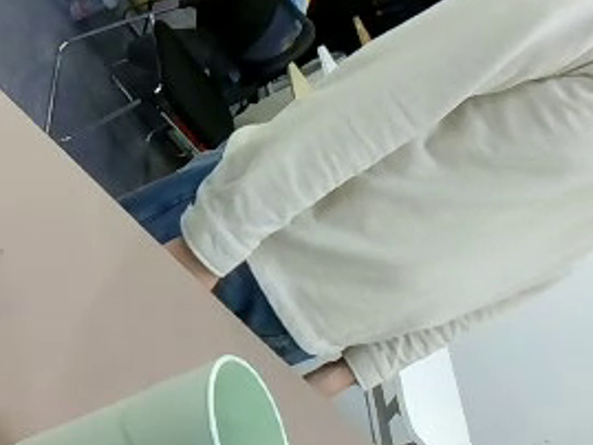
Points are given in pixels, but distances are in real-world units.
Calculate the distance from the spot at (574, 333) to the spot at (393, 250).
About 2960 millimetres
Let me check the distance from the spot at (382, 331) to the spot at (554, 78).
About 379 millimetres
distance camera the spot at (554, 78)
About 793 millimetres
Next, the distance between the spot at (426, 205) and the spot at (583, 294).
About 2869 millimetres
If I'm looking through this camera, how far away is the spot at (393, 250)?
About 893 millimetres
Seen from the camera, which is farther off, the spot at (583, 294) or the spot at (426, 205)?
The spot at (583, 294)
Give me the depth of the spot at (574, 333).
About 3559 millimetres
